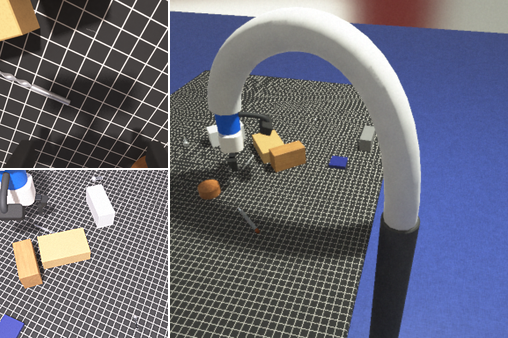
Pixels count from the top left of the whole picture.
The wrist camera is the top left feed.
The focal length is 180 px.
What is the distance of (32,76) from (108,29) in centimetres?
6.9

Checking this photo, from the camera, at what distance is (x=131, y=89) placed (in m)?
0.144

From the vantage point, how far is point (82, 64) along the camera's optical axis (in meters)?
0.138

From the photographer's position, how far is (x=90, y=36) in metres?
0.129

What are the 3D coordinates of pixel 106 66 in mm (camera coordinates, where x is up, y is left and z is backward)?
(13, -17, -137)

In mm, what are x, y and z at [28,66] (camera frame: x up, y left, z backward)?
(13, 42, -141)

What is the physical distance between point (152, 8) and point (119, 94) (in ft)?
0.222

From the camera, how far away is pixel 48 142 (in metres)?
0.169

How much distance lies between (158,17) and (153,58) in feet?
0.095

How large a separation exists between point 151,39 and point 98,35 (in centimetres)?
3.9

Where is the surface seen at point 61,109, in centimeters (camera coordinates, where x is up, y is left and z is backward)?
(-2.2, 1.9, -15.5)

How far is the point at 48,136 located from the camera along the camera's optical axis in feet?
0.547

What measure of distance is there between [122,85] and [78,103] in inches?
1.55

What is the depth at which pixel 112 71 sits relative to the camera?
0.455 feet

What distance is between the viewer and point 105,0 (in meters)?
0.119

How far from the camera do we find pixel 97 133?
0.163 m

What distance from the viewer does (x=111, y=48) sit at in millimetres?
132
